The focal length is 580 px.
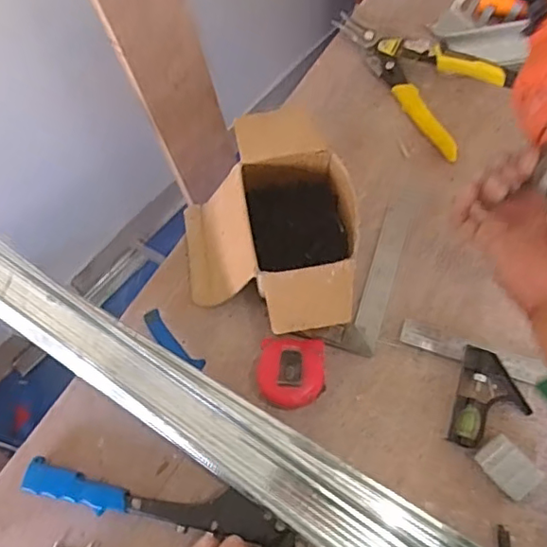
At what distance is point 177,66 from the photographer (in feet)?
2.206

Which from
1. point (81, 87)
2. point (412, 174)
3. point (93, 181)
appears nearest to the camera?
point (412, 174)

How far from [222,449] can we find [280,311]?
0.412 ft

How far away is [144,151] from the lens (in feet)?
3.536

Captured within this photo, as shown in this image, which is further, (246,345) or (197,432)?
(246,345)

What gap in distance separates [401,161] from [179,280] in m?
0.279

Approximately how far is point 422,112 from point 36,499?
1.816ft

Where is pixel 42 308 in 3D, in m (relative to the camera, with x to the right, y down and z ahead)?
(-0.212, 0.033, 0.531)

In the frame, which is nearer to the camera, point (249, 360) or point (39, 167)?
point (249, 360)

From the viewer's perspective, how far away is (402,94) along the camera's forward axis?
25.98 inches

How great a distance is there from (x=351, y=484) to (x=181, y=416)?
15.6cm

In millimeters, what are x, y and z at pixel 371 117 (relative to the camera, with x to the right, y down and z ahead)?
(113, -179, 667)

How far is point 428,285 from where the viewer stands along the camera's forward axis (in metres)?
0.594

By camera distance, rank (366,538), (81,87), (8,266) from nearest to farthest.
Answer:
(366,538) → (8,266) → (81,87)

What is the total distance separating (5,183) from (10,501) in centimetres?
58.1

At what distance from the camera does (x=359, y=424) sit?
0.544 meters

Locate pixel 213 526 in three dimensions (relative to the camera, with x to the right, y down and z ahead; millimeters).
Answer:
(-51, 214, 491)

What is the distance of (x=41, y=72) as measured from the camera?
87.6 centimetres

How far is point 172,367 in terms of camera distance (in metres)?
0.509

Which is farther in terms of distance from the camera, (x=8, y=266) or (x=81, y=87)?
(x=81, y=87)

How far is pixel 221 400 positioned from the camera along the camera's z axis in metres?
0.502

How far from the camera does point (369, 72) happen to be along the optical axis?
68.2 cm

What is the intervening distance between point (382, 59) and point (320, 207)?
0.216m
